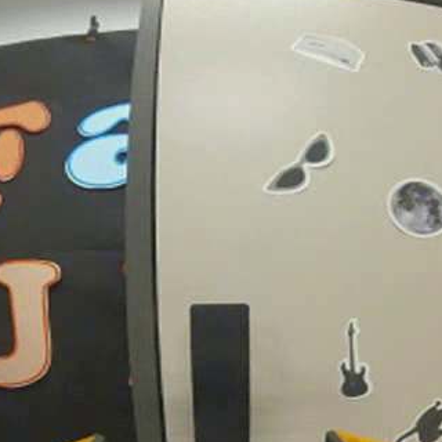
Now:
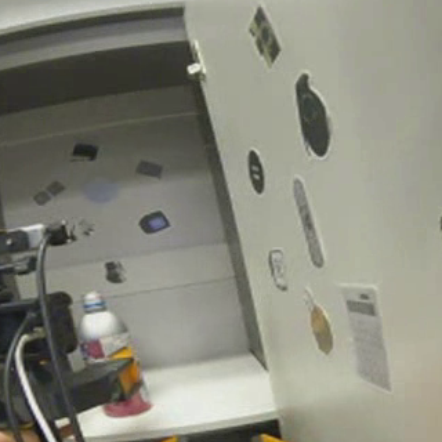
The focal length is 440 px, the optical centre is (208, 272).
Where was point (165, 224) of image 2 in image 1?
hidden
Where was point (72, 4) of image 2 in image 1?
hidden
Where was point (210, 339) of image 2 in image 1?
hidden
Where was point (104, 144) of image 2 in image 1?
hidden
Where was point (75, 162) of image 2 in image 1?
hidden
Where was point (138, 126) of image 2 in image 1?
hidden
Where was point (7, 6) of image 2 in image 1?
out of view
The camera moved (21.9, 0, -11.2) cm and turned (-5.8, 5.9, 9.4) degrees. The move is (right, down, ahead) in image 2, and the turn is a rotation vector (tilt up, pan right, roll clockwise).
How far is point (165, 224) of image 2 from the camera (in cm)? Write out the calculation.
In image 1: hidden, so can't triangulate
Depth by eye ~ 89.6 cm
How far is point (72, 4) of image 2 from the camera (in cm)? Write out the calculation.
In image 1: hidden, so can't triangulate
Depth by eye ~ 111.6 cm
